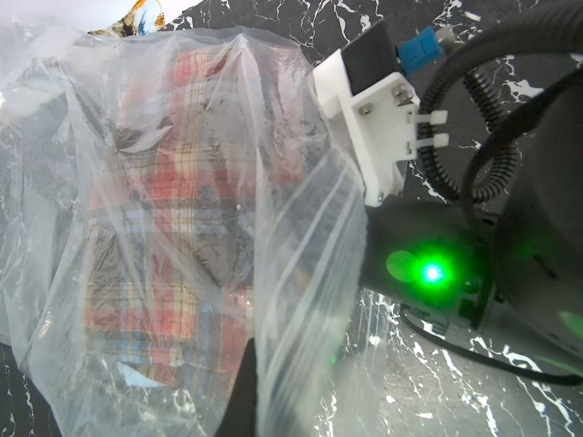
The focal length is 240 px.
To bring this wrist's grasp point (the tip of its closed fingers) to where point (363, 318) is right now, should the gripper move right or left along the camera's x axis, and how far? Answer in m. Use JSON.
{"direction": "right", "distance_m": 0.086}

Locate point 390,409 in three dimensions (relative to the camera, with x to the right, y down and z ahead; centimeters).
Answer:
(9.6, 17.7, 25.9)

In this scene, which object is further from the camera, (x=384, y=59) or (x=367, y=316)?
(x=367, y=316)

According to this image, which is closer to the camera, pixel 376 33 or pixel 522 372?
pixel 376 33

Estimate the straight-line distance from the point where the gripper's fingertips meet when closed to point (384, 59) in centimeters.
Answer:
15.4

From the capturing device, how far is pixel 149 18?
1.247 feet

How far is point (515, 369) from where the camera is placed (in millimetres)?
248

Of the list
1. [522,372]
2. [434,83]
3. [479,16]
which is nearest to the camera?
[434,83]

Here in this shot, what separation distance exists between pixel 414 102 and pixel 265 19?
0.314 metres

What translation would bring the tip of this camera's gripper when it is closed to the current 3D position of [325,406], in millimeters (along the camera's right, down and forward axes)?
(46, 137, 171)

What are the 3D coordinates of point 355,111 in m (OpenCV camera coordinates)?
(0.038, -0.062, 0.154)

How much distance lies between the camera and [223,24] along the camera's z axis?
0.363m

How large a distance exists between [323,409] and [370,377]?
6.0 centimetres

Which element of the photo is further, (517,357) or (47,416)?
(47,416)

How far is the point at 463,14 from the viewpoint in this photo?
31.0cm

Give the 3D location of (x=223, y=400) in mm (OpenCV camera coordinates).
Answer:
(-72, 177, 251)

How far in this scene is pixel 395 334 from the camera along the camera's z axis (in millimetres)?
269

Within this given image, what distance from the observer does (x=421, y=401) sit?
0.257 m

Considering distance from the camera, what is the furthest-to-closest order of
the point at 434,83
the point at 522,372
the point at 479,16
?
the point at 479,16 → the point at 522,372 → the point at 434,83

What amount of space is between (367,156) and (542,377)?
24.8 cm

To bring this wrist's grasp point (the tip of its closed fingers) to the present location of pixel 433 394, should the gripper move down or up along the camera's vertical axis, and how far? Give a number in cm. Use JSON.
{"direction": "down", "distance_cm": 11.0}

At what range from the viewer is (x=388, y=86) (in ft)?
0.473

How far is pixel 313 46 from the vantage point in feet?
1.088

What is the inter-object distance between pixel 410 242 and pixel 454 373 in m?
0.194

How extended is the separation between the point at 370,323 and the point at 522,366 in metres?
0.129

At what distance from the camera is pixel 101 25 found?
355 mm

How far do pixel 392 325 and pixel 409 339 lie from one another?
0.064ft
